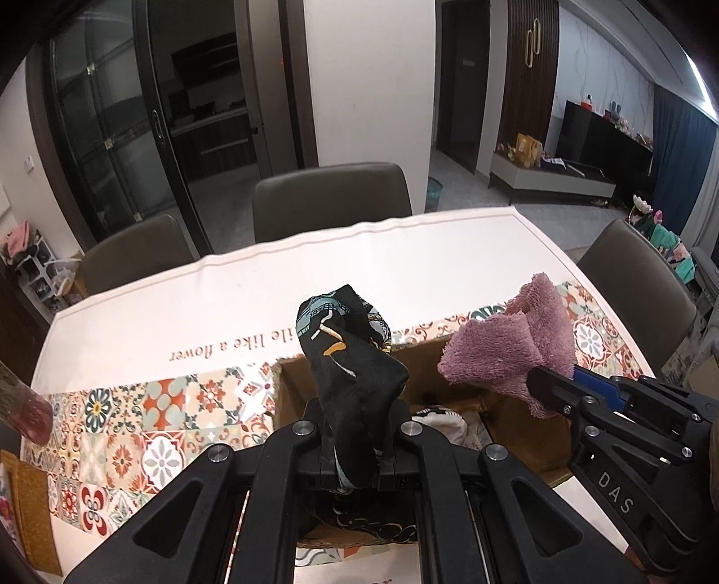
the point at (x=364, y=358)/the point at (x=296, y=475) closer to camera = point at (x=296, y=475)
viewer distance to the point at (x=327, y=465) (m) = 0.07
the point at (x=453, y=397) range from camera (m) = 0.32
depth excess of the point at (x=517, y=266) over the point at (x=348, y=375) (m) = 0.42
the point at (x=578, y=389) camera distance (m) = 0.10
